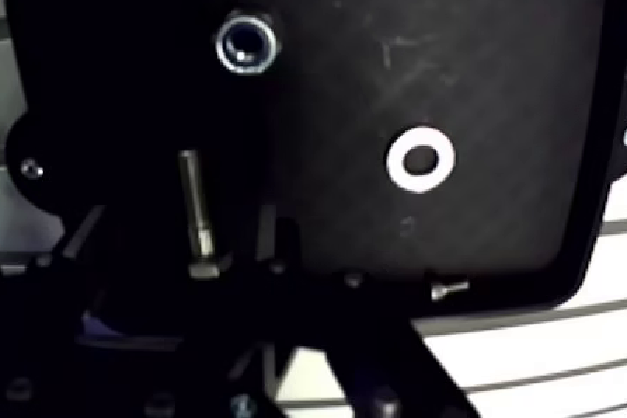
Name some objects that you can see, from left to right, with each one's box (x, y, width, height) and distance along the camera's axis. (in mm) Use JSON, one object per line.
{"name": "small silver screw", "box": [20, 157, 25, 23], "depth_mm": 180}
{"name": "silver bolt", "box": [178, 150, 44, 129], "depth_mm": 185}
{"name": "white washer", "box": [386, 126, 70, 68], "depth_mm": 175}

